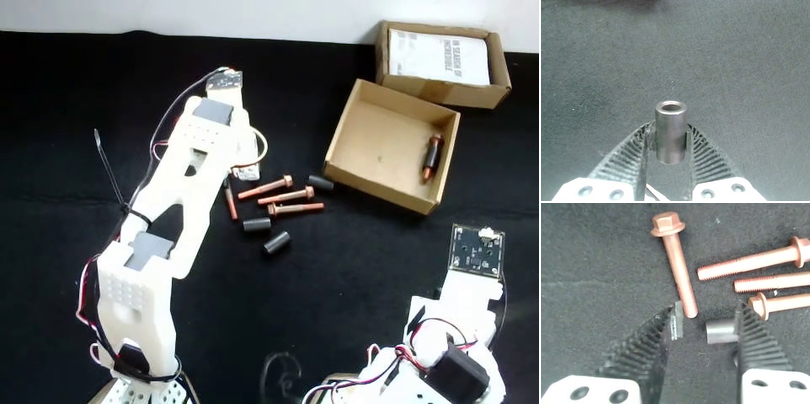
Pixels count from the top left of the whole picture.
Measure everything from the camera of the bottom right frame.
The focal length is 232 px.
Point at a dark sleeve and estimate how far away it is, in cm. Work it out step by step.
Location: (720, 331)
Edges: (720, 318), (723, 343)
Size in pixels = √((723 − 720)² + (343 − 318)²) = 25 px
Real size ≈ 1.6 cm
Depth = focal length × real size / size in pixels = 232 × 1.6 / 25 = 14.8 cm
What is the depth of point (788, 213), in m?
0.132
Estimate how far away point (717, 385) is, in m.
0.179
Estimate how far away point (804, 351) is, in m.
0.170
